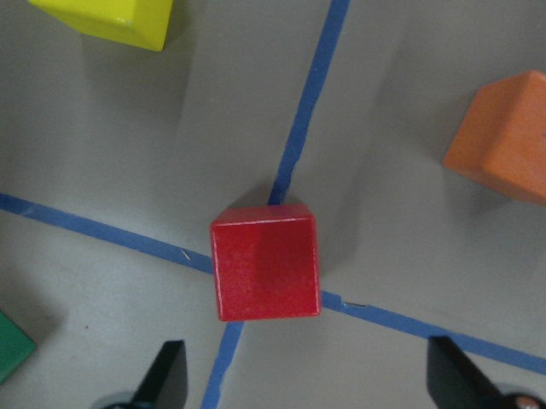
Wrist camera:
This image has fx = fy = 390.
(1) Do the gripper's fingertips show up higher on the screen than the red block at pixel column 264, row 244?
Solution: No.
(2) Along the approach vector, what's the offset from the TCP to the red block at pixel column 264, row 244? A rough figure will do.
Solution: 26 millimetres.
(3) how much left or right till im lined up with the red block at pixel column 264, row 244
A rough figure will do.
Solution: Left: 17 millimetres.
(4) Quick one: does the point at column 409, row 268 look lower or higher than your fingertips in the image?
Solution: Higher.
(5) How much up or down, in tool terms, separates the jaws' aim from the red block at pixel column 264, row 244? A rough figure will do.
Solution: Up: 38 millimetres.
